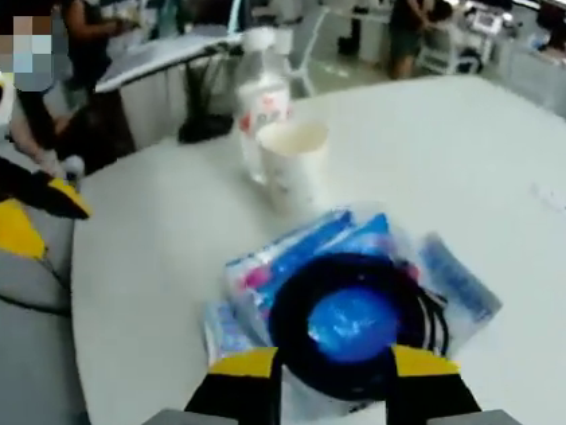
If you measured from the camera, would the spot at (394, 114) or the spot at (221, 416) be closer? The spot at (221, 416)
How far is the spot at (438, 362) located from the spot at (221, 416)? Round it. 7 centimetres
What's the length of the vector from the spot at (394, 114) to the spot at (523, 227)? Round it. 32 centimetres
